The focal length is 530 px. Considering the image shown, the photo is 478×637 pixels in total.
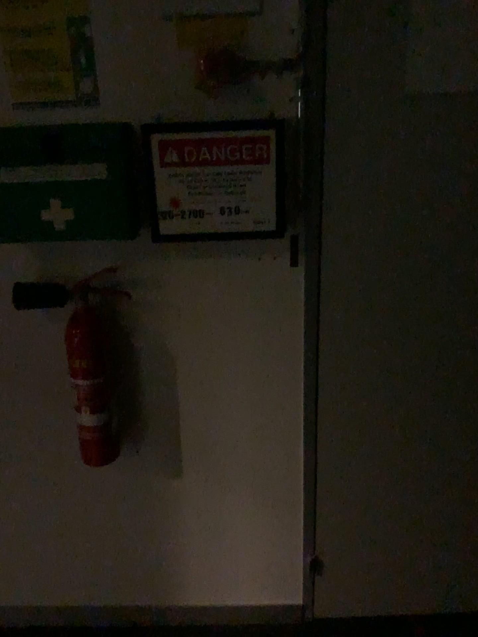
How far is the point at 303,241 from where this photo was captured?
1266mm

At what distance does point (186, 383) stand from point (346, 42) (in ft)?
2.97

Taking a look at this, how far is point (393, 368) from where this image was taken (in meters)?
1.40

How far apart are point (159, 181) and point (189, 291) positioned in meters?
0.29

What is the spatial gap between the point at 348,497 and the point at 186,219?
3.10ft

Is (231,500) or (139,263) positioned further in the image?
(231,500)

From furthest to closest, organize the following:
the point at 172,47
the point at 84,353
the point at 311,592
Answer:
1. the point at 311,592
2. the point at 84,353
3. the point at 172,47

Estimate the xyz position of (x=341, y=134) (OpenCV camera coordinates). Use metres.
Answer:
(0.23, -0.40, 1.19)

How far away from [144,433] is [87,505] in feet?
1.04

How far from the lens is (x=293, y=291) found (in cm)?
133

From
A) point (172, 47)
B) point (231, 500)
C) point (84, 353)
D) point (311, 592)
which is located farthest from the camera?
point (311, 592)

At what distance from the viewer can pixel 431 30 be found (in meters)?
1.11

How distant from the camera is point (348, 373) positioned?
1.41m

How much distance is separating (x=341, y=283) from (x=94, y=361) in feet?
2.09

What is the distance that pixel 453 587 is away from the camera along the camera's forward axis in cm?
169

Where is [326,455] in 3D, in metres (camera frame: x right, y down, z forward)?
(0.25, 0.41, 1.50)

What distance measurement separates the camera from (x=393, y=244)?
50.6 inches

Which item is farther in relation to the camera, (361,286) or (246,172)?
(361,286)

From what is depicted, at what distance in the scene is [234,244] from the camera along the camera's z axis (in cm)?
129

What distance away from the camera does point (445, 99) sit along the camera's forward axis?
1161 mm

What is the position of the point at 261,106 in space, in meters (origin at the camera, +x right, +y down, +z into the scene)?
(0.05, -0.45, 1.17)

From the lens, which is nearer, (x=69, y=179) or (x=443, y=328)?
(x=69, y=179)

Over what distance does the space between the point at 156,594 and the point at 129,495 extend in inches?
15.6
